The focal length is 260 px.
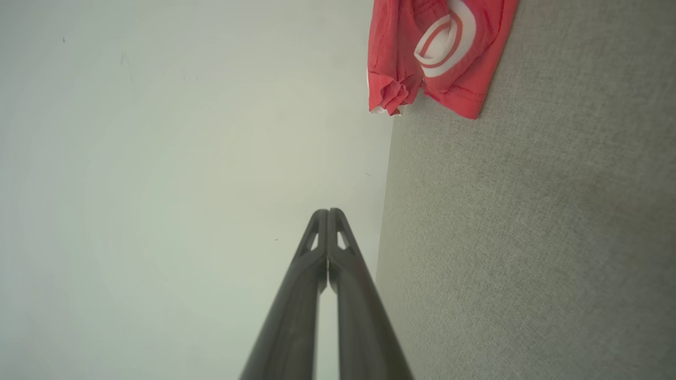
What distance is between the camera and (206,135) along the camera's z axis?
51.9 cm

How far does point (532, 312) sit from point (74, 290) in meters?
0.896

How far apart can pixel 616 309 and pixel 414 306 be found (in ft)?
0.763

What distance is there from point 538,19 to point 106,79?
0.648m

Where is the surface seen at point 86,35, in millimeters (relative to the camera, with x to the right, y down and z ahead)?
(-449, -309, 425)

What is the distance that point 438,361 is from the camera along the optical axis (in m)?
0.271

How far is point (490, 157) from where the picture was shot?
7.77 inches

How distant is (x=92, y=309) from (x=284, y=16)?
81.8 cm

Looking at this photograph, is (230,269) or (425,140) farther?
(230,269)

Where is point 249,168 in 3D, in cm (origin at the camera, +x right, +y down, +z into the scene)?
(-19.4, -9.1, 55.5)

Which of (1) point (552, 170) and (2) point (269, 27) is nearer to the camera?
(1) point (552, 170)

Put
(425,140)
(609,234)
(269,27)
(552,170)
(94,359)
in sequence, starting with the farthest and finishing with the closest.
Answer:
(94,359), (269,27), (425,140), (552,170), (609,234)

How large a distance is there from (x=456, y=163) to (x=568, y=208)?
4.55 inches

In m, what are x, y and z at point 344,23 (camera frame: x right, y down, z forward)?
(0.009, -0.355, 0.481)

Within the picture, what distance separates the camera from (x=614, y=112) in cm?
11.6

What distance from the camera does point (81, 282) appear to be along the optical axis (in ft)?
1.942

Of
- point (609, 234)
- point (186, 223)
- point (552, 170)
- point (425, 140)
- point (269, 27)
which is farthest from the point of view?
point (186, 223)

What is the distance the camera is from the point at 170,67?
46.6 cm

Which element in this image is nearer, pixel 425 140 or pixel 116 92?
pixel 425 140

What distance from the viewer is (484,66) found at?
0.184m

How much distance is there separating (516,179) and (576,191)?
4.2 centimetres

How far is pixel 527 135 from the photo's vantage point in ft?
0.540

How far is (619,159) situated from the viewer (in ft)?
0.376
